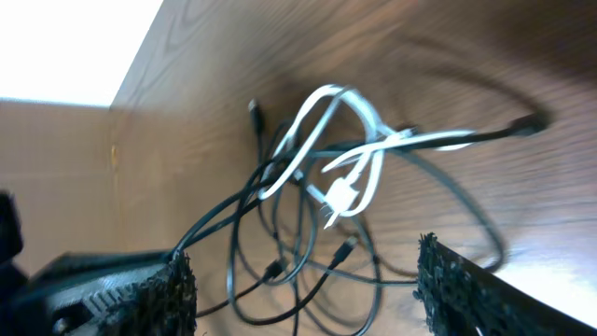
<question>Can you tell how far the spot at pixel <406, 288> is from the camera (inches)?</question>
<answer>9.7 inches</answer>
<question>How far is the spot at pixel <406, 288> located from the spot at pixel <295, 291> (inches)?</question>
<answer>5.5 inches</answer>
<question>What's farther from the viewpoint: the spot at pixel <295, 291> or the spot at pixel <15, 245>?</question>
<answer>The spot at pixel <295, 291></answer>
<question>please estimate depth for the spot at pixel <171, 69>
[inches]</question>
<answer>22.9 inches</answer>
